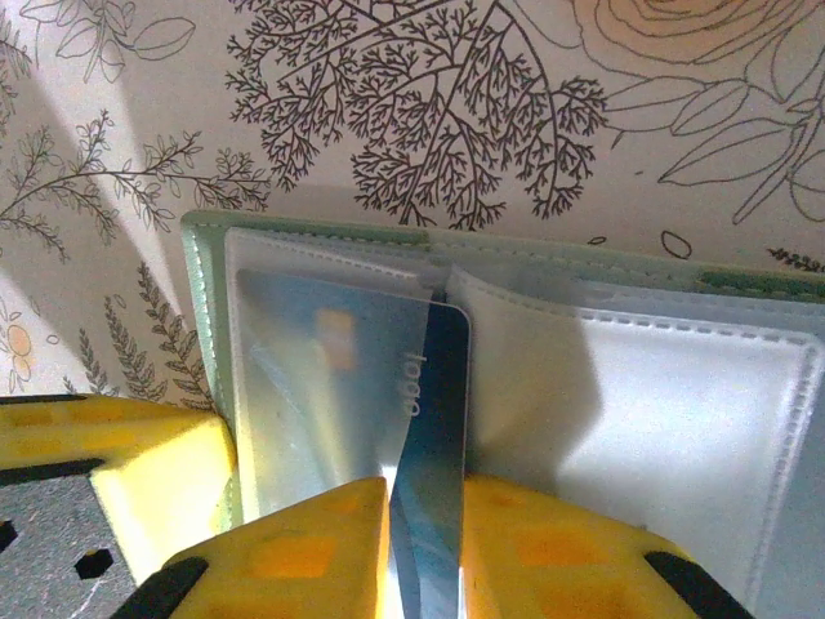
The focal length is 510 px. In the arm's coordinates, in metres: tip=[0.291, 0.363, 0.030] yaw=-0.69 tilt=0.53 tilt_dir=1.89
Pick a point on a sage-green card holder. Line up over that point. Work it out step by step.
Sage-green card holder: at (204, 290)
Spot straight below the gripper: (437, 484)
Error right in the picture ≈ -0.064 m
Error up in the picture ≈ 0.035 m
Picture right, in the arm's axes = (cos(yaw), sin(yaw)) = (cos(-0.69), sin(-0.69)) = (0.771, -0.637)
Picture up, in the arm's axes = (-sin(yaw), cos(yaw)) = (0.637, 0.771)
Move = error right * picture right + error up * picture up = -0.064 * (0.771, -0.637) + 0.035 * (0.637, 0.771) = (-0.027, 0.068) m
Target = tip + move = (0.291, 0.363) + (-0.027, 0.068) = (0.264, 0.431) m
Length of the move = sqrt((-0.027)^2 + 0.068^2) = 0.073 m
Already lined up (within 0.02 m)? 0.073 >= 0.02, so no
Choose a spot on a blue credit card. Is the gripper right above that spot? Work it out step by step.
Blue credit card: at (436, 374)
Spot straight below the gripper: (437, 484)
Error right in the picture ≈ 0.001 m
Error up in the picture ≈ 0.023 m
Picture right, in the arm's axes = (cos(yaw), sin(yaw)) = (cos(-0.69), sin(-0.69)) = (0.771, -0.637)
Picture up, in the arm's axes = (-sin(yaw), cos(yaw)) = (0.637, 0.771)
Move = error right * picture right + error up * picture up = 0.001 * (0.771, -0.637) + 0.023 * (0.637, 0.771) = (0.015, 0.017) m
Target = tip + move = (0.291, 0.363) + (0.015, 0.017) = (0.306, 0.380) m
Length of the move = sqrt(0.015^2 + 0.017^2) = 0.023 m
Lined up (within 0.02 m)? 0.023 >= 0.02, so no
